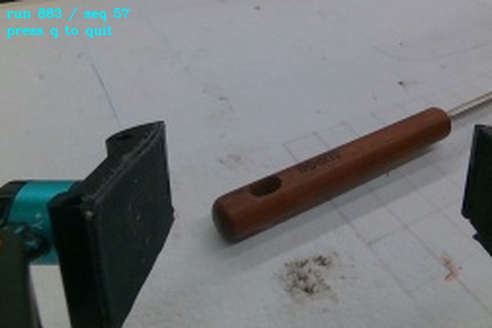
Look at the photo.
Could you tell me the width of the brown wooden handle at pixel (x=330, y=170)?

roughly 0.7 in

